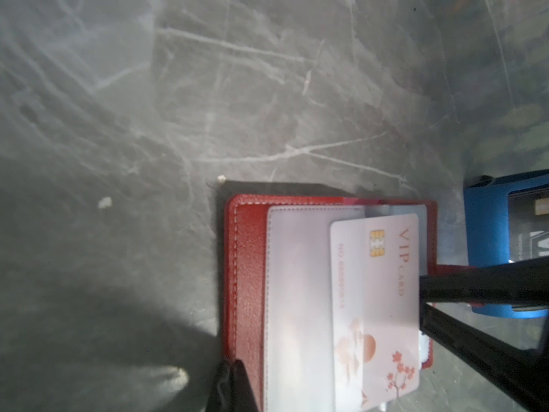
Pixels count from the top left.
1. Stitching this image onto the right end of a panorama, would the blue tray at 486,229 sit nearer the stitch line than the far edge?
no
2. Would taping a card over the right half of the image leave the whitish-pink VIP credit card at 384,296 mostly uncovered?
no
